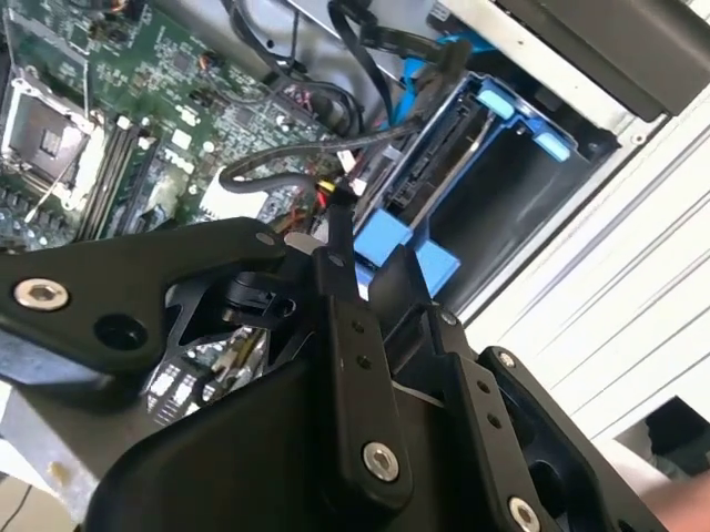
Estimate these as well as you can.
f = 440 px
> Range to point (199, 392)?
17.5 inches
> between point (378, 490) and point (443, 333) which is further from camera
Point (443, 333)
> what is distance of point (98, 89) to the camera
13.6 inches
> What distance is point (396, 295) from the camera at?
5.5 inches
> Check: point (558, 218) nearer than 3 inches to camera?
Nope
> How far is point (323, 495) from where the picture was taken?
2.5 inches
